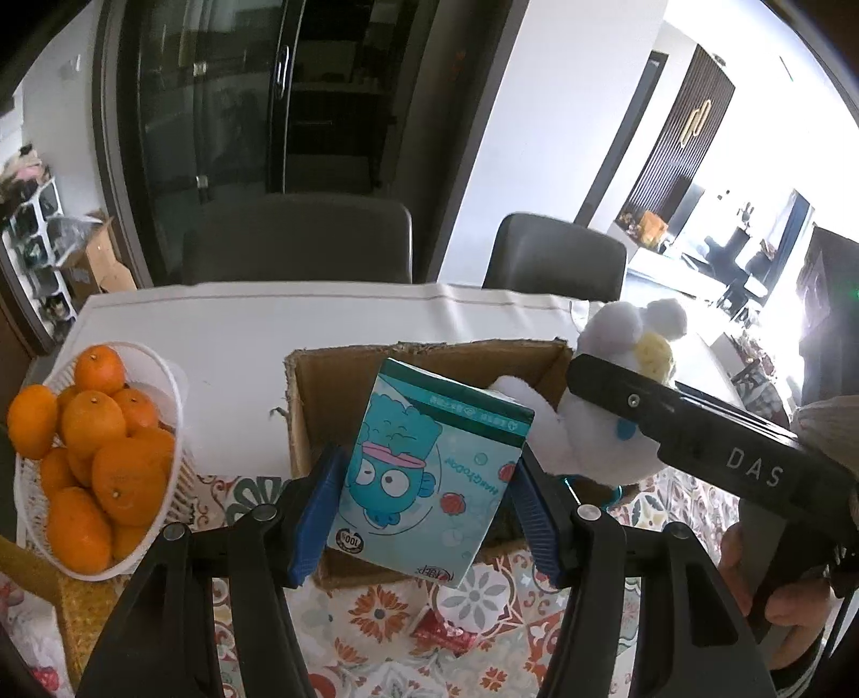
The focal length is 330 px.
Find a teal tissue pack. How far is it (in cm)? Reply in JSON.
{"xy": [430, 478], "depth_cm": 9.7}
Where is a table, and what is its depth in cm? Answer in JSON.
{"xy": [226, 344], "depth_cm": 37.0}
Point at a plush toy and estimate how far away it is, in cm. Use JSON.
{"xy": [602, 424], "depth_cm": 12.2}
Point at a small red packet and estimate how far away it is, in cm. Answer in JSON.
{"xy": [443, 637], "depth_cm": 21.5}
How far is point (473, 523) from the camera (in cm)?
9.5
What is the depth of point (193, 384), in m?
0.32
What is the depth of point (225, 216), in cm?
38.2
